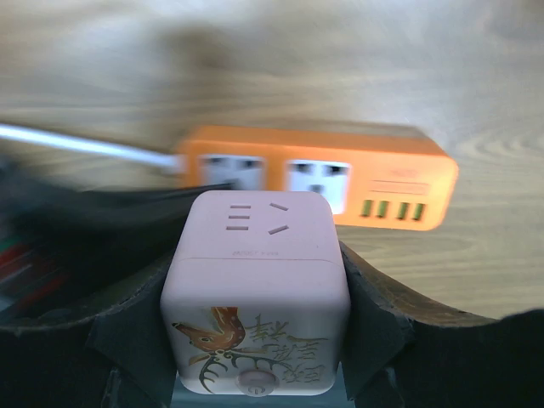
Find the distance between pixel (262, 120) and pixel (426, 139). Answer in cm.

10.3cm

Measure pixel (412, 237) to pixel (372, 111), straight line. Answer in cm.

9.9cm

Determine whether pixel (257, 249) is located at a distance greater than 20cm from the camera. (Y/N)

N

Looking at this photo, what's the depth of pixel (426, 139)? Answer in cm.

20.8cm

